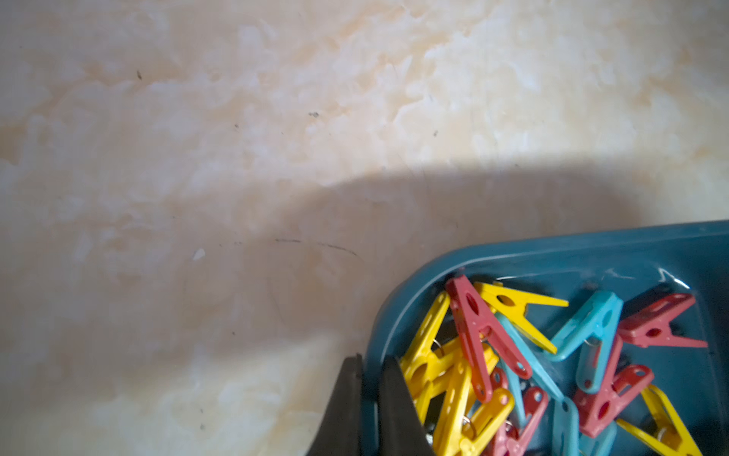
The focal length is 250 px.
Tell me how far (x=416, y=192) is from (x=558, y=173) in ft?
0.331

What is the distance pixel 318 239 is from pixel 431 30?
0.149 meters

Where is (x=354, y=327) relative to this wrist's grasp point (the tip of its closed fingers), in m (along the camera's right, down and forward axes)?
(-0.008, 0.004, 0.051)

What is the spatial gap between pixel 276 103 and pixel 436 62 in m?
0.106

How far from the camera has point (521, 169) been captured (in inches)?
6.69

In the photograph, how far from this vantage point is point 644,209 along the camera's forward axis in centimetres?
17.9

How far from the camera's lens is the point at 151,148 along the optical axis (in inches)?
5.56

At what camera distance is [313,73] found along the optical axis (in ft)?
0.516

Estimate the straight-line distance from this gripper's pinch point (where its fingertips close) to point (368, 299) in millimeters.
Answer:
54

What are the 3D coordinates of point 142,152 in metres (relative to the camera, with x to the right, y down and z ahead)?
(-0.124, -0.037, 0.140)

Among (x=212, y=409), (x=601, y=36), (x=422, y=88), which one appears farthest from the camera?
(x=601, y=36)

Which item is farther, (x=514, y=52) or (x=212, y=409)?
(x=514, y=52)

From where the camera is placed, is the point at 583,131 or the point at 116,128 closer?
the point at 116,128

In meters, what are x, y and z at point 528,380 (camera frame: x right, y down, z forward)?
(0.089, 0.081, 0.142)

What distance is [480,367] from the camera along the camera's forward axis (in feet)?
0.401

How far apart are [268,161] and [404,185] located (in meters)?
0.082

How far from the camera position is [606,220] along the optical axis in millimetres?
175

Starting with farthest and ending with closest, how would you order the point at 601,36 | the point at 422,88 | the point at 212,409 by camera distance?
the point at 601,36, the point at 422,88, the point at 212,409

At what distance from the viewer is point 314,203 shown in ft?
0.491

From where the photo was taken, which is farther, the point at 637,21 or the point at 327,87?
the point at 637,21

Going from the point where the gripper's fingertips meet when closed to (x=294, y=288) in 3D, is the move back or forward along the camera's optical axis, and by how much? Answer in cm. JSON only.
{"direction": "forward", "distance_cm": 4.9}

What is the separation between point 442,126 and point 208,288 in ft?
0.541

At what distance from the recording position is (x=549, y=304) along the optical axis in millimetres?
147

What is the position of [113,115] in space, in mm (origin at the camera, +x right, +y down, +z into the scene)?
(-139, -56, 140)

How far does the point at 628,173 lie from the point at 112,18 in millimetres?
340

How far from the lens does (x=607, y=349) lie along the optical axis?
0.142 m

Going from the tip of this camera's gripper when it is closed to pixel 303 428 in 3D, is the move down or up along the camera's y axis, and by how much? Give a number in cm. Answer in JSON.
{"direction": "down", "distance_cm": 5.2}
